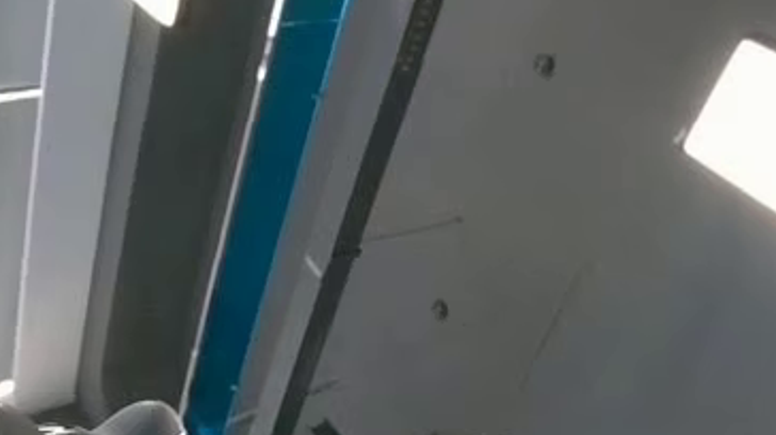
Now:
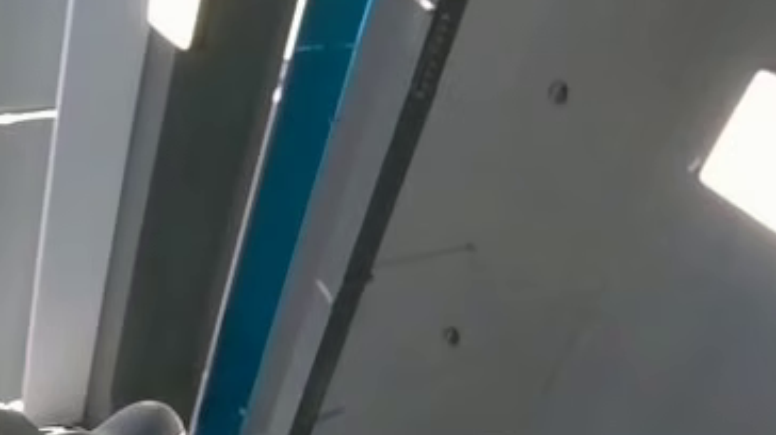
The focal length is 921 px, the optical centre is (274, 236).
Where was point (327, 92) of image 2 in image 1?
[311, 69]
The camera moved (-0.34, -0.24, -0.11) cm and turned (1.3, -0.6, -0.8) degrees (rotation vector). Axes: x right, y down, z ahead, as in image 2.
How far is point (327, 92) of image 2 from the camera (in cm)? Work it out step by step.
In image 1: (311, 69)
Lens distortion: small
Corrected for the turn = (311, 69) rotated by (-1.3, 0.6, 0.8) degrees = (323, 91)
Shift in x = 323 - 327 = -4 px, too small to triangulate
Estimated depth ≈ 111.4 cm
